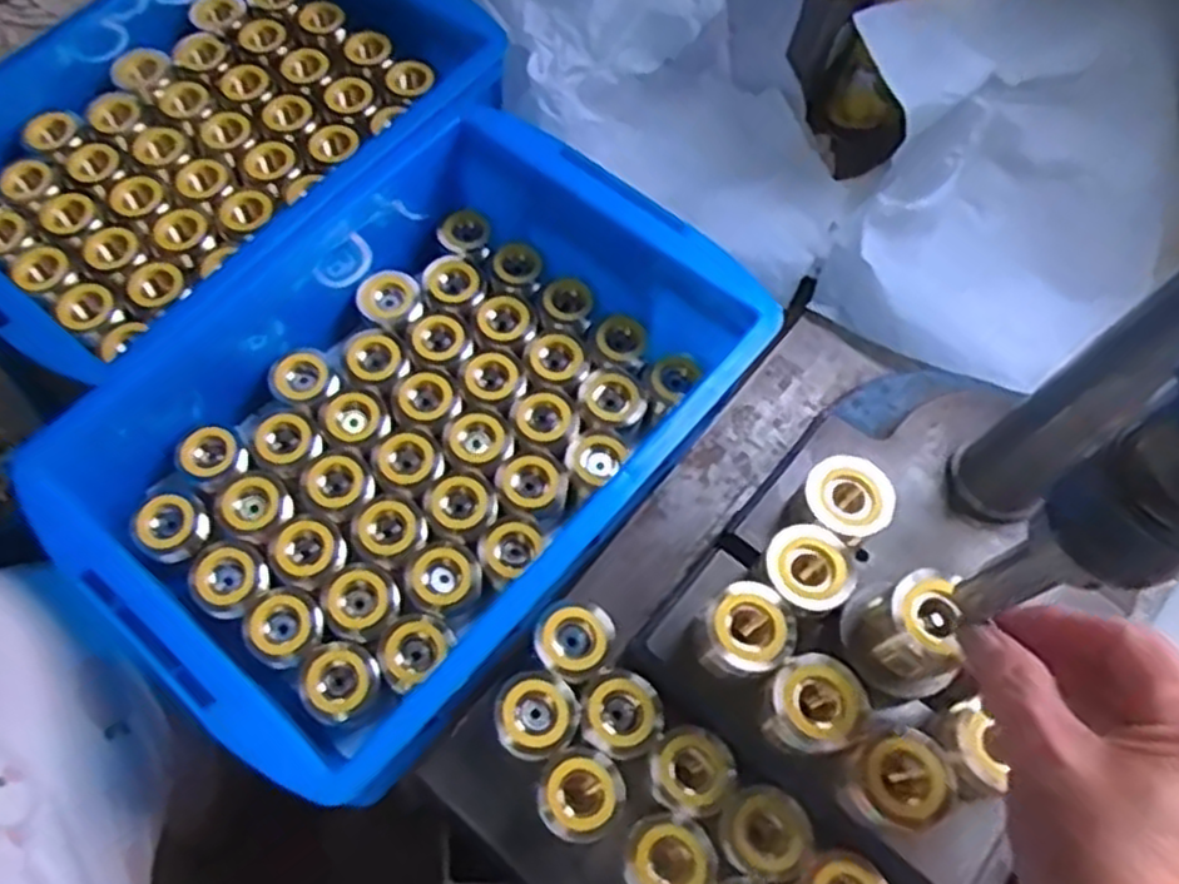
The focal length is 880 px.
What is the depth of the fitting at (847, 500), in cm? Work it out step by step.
Edge pixels: (801, 484), (893, 517)
Real size ≈ 4.9 cm
Size in pixels = √((893 - 801)² + (517 - 484)²) = 98 px
Distance = focal length · real size / size in pixels = 880 · 4.9 / 98 = 44.0 cm
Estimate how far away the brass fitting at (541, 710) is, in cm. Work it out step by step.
Edge pixels: (536, 672), (536, 761)
Real size ≈ 4.5 cm
Size in pixels = 761 - 672 = 89 px
Distance = focal length · real size / size in pixels = 880 · 4.5 / 89 = 44.5 cm
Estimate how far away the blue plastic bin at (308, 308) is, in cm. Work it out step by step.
Edge pixels: (592, 163), (158, 678)
Real size ≈ 37.8 cm
Size in pixels = √((592 - 158)² + (678 - 163)²) = 673 px
Distance = focal length · real size / size in pixels = 880 · 37.8 / 673 = 49.4 cm
